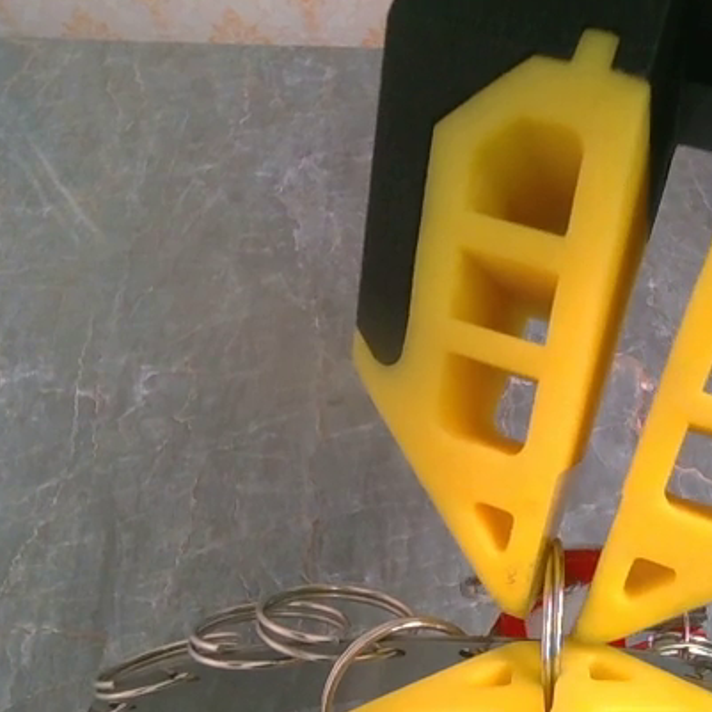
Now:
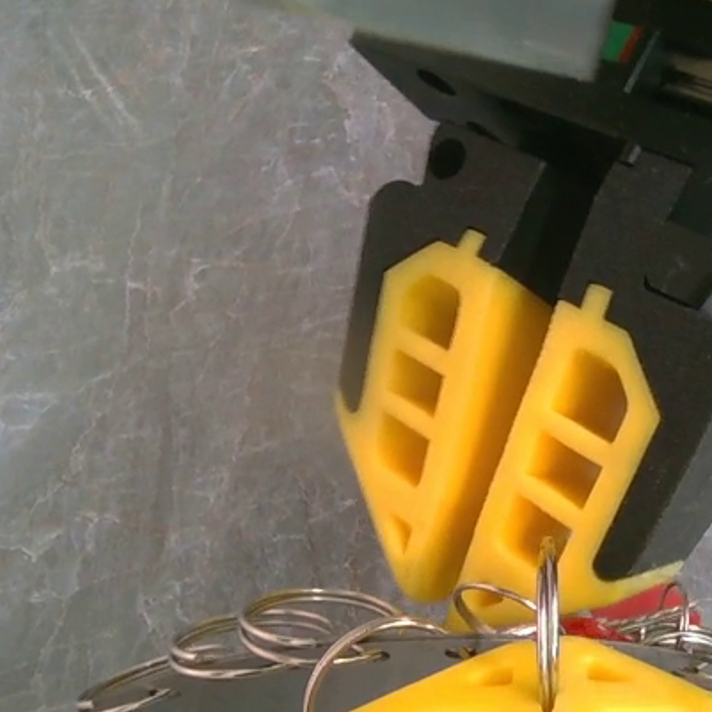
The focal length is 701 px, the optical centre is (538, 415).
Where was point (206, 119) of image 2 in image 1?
[160, 232]
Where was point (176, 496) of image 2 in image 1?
[118, 602]
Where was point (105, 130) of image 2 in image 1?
[61, 245]
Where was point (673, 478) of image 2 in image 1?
moved
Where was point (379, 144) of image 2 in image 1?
[325, 252]
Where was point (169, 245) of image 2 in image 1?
[120, 353]
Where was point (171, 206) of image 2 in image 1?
[123, 316]
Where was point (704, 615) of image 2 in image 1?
hidden
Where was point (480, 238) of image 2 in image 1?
moved
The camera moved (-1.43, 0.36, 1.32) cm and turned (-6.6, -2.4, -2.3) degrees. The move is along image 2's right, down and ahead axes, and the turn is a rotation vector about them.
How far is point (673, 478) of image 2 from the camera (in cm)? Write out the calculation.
Same point in image 1: it moved, so can't triangulate
Estimated depth ~ 8.9 cm
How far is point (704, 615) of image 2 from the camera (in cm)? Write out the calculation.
Same point in image 1: hidden, so can't triangulate
Estimated depth ~ 25.7 cm
